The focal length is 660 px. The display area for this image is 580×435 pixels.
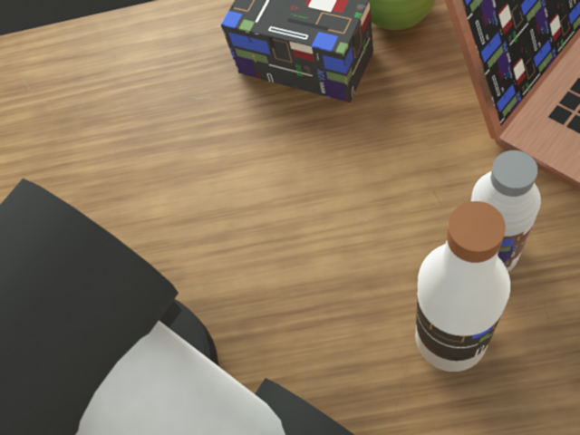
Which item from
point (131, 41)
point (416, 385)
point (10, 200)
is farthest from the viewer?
point (131, 41)

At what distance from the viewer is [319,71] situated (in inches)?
25.62

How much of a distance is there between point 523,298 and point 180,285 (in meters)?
0.310

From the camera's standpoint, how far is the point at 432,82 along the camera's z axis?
674 mm

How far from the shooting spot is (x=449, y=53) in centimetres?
68.6

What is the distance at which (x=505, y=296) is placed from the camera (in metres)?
0.424

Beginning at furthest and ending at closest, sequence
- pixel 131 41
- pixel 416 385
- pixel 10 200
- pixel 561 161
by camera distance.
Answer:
pixel 131 41 > pixel 561 161 > pixel 416 385 > pixel 10 200

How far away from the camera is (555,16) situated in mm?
613

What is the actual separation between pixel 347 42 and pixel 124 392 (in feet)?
1.292

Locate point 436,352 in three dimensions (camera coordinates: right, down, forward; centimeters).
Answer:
(11.3, 10.4, 50.9)

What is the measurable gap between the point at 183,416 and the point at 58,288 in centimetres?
11.1

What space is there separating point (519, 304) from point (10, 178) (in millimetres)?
533

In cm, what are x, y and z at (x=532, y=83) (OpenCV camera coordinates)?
(23.2, -12.8, 62.7)

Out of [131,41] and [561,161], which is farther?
[131,41]

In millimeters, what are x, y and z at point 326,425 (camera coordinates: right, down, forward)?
(24, 139, 438)

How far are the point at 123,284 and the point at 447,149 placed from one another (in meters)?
0.400

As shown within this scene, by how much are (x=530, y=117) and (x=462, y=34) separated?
0.448ft

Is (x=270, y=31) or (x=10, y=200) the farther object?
(x=270, y=31)

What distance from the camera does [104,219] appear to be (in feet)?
2.191

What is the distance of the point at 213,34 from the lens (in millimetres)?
749

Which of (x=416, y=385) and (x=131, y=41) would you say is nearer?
(x=416, y=385)

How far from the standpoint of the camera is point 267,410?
0.441 metres

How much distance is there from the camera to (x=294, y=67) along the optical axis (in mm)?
663
